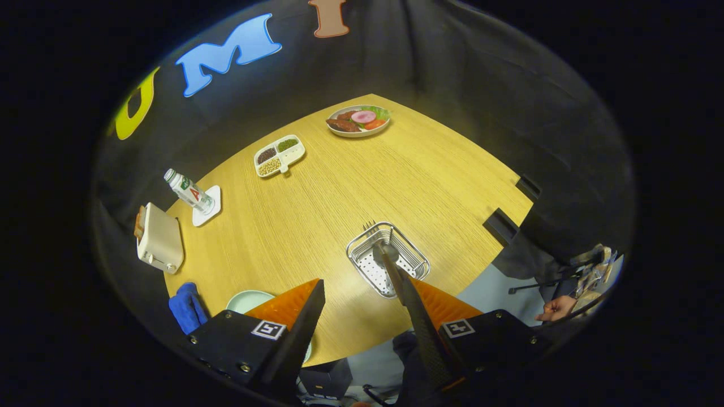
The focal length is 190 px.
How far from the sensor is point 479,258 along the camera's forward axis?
0.282 meters

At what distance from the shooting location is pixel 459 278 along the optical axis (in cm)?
26.9

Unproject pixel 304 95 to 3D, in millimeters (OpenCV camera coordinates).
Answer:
(-222, -479, 517)

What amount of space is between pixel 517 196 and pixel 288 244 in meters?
0.531

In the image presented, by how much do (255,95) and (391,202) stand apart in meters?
0.582

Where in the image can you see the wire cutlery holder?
[414,256]

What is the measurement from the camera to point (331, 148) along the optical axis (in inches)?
18.37

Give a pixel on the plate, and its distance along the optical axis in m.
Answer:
(244, 299), 0.260 m

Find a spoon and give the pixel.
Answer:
(386, 256)

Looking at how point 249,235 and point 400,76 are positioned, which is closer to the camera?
point 249,235

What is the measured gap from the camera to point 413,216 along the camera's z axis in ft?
1.122

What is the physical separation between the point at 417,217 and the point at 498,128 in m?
0.440

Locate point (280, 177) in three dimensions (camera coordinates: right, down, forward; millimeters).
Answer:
(-216, -97, 432)

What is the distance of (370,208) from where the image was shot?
361mm

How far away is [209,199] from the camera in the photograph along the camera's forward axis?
39.1 cm

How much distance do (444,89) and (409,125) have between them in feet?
1.028

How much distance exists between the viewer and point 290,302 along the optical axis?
0.099m

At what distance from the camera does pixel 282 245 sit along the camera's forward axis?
1.108 ft

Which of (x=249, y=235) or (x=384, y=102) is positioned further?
(x=384, y=102)

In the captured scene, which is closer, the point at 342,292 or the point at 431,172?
the point at 342,292
